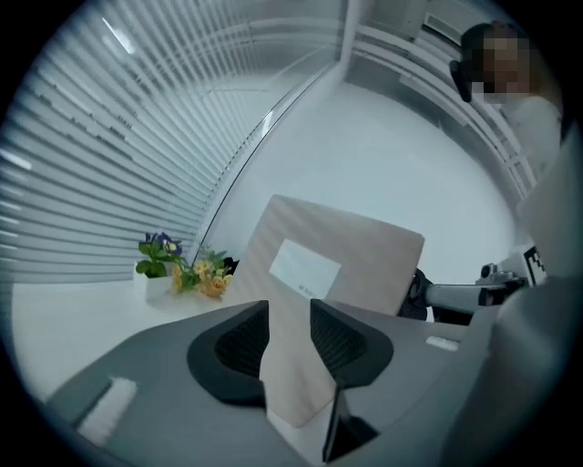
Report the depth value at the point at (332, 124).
31.8 inches.
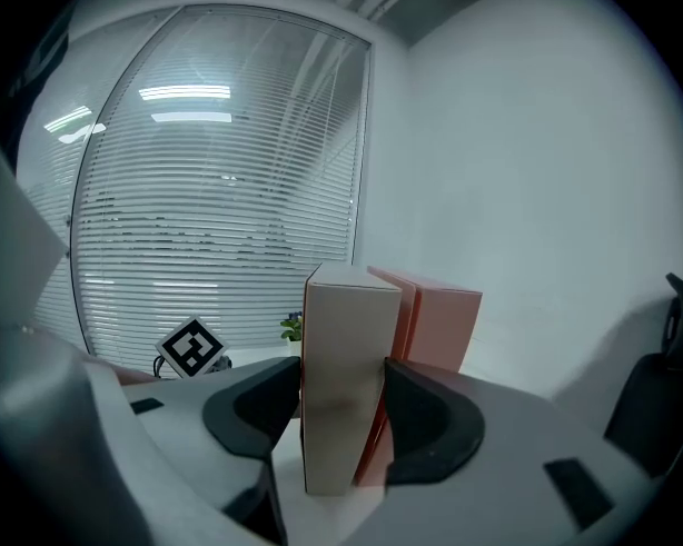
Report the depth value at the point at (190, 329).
6.1 inches.
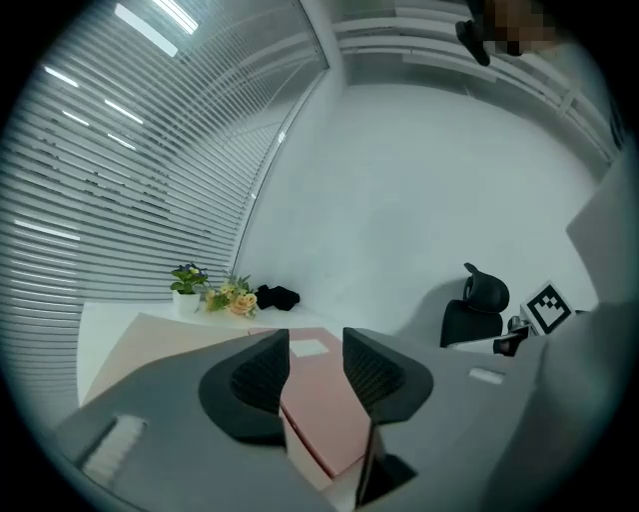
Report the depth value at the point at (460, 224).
22.1 inches.
